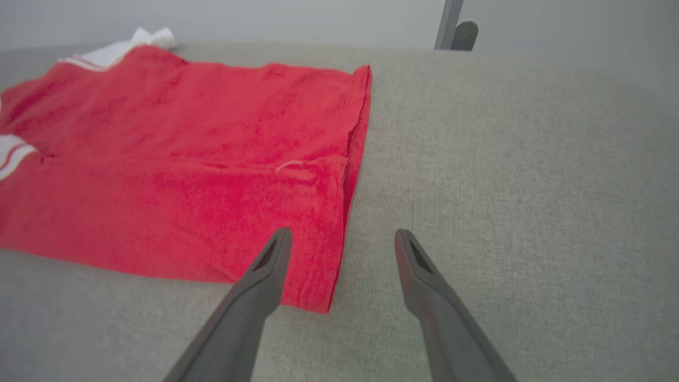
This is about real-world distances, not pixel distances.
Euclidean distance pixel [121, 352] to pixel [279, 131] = 7.8 inches
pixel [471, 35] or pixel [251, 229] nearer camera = pixel [251, 229]
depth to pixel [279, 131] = 9.4 inches
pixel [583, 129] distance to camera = 9.2 inches
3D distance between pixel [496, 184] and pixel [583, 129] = 4.5 inches
